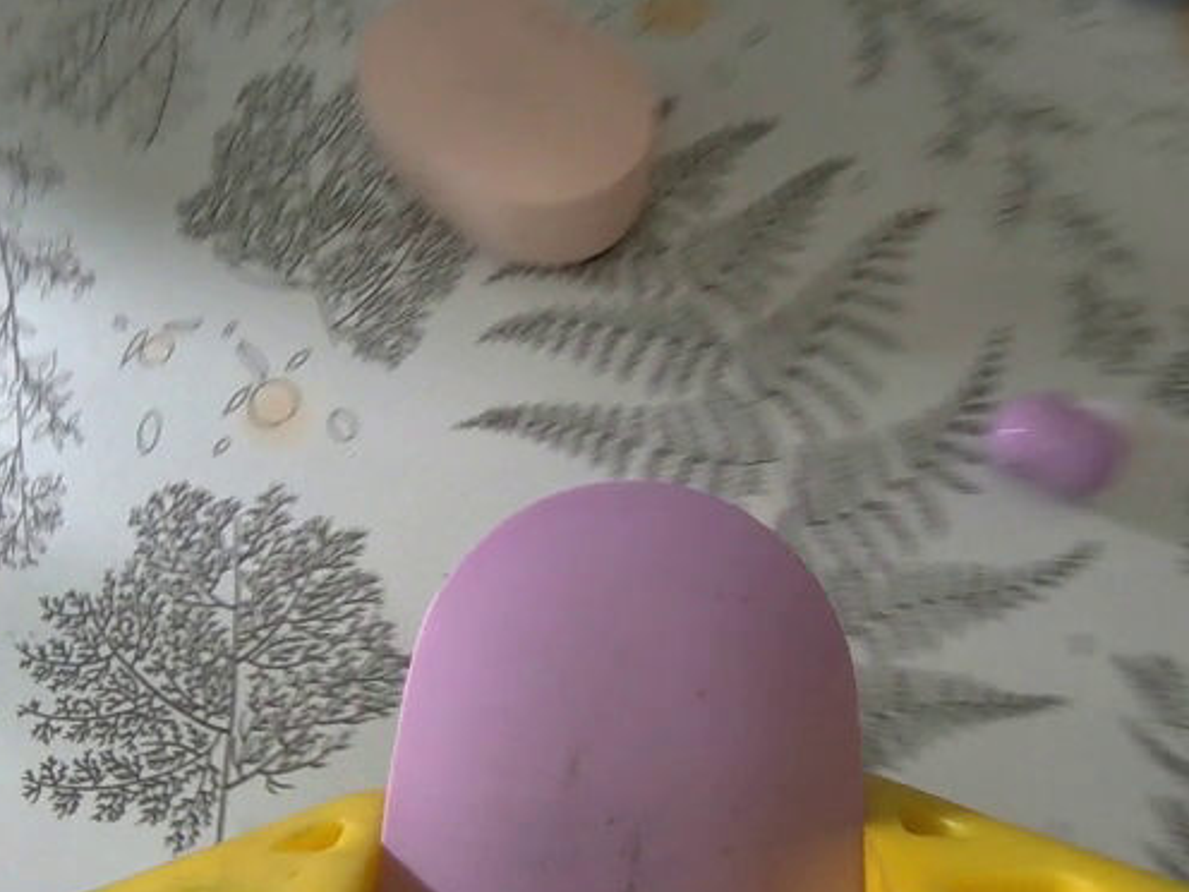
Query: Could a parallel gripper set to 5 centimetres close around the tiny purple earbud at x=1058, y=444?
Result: yes
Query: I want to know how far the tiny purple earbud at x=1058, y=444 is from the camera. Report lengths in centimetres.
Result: 15.4 centimetres
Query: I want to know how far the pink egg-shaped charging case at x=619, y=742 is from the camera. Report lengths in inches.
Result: 3.0 inches
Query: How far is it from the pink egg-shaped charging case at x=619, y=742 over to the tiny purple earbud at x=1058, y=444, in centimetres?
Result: 11.1 centimetres
